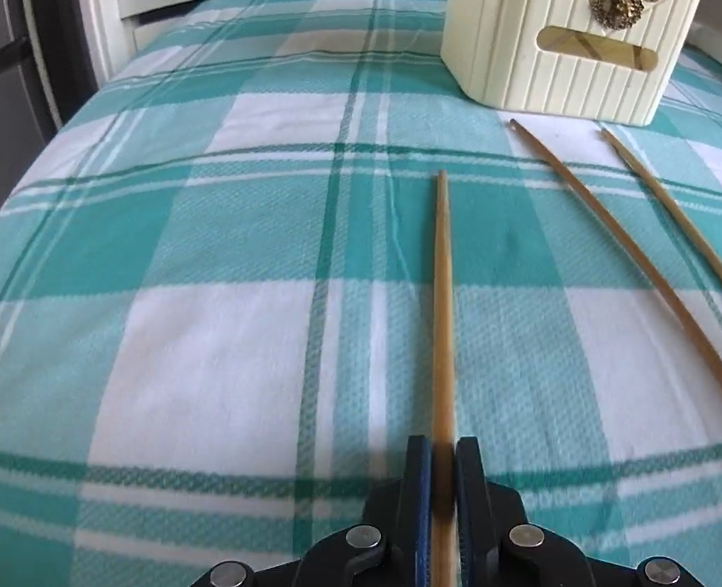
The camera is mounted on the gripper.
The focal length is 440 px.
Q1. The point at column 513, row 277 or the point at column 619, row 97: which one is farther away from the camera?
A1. the point at column 619, row 97

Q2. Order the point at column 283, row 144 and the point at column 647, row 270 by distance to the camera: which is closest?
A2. the point at column 647, row 270

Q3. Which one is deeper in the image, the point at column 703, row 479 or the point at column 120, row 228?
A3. the point at column 120, row 228

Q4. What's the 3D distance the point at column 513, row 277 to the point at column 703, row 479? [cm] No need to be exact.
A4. 11 cm

